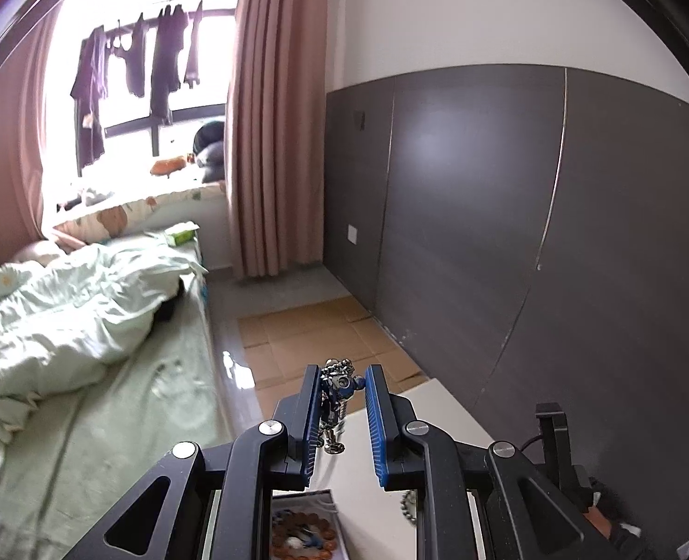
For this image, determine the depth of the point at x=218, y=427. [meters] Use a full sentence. The camera is separated from the point at x=218, y=427 by 0.453 m.
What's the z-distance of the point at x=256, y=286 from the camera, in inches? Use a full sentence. The camera sees the point at x=256, y=286 at a depth of 67.9 in.
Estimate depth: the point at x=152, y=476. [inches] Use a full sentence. The range from the camera to the point at x=152, y=476 is 1.8 in.
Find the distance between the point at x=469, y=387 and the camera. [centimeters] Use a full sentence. In this image, the depth of the point at x=469, y=387 is roughly 92.0 cm.
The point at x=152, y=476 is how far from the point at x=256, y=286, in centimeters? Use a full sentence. distance from the point at x=256, y=286 to the point at x=152, y=476 is roughly 175.2 cm
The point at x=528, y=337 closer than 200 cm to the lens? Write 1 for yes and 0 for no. 1
